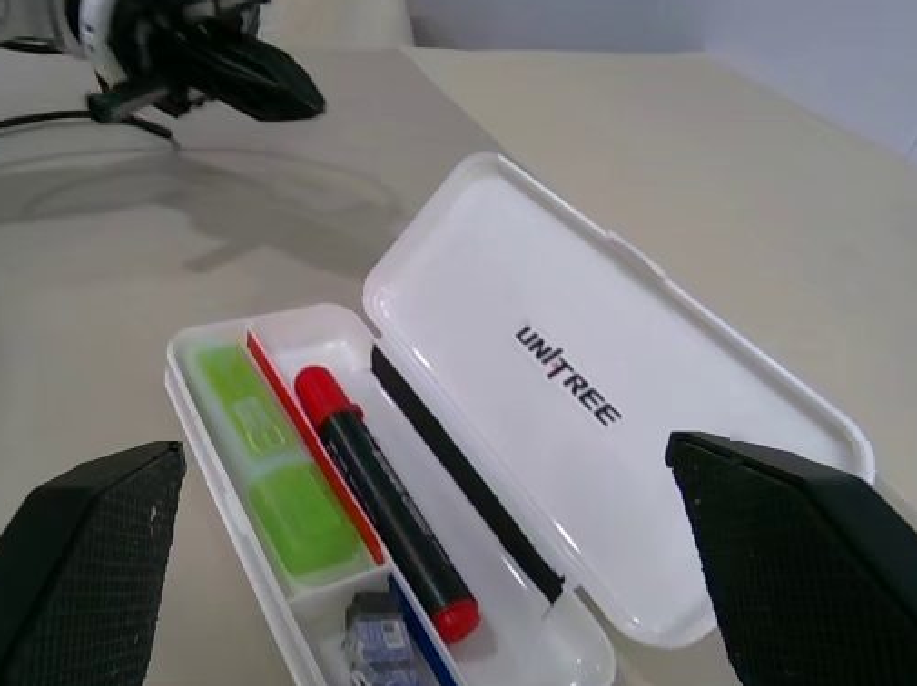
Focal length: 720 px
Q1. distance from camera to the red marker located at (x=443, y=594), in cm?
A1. About 22.7 cm.

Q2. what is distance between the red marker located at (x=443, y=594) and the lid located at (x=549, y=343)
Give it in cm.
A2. About 9.9 cm.

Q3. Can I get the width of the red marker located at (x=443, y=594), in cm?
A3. About 1.6 cm.

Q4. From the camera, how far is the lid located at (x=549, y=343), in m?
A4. About 0.262 m.

